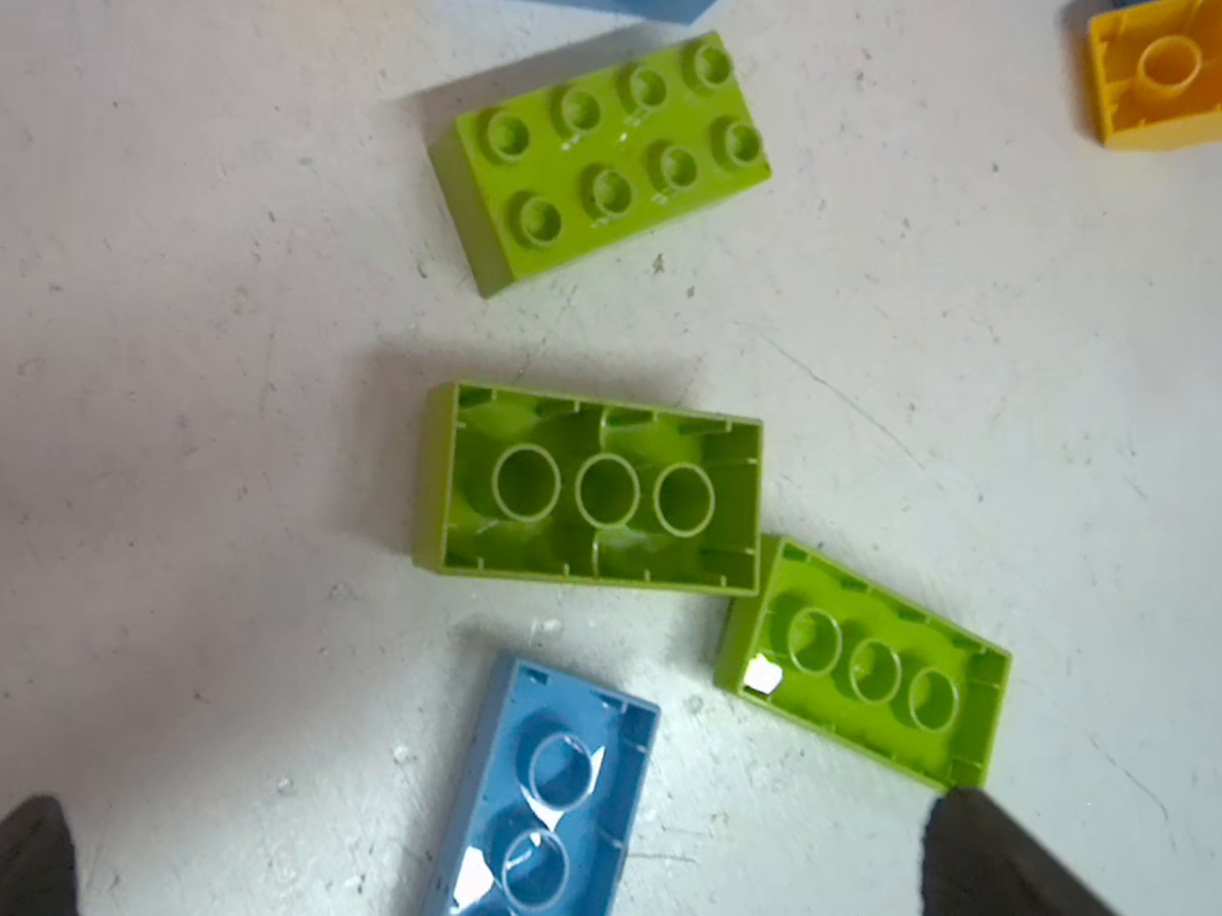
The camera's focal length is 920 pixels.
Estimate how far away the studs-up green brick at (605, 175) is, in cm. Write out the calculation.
Physical size ≈ 3.0 cm
Opposite edges: (569, 81), (629, 234)
Size in the image = √((629 − 569)² + (234 − 81)²) = 164 px
Depth = focal length × physical size ÷ size in the image = 920 × 3.0 ÷ 164 = 16.8 cm
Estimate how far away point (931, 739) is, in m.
0.201
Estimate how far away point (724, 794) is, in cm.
19.2
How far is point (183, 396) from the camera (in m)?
0.169
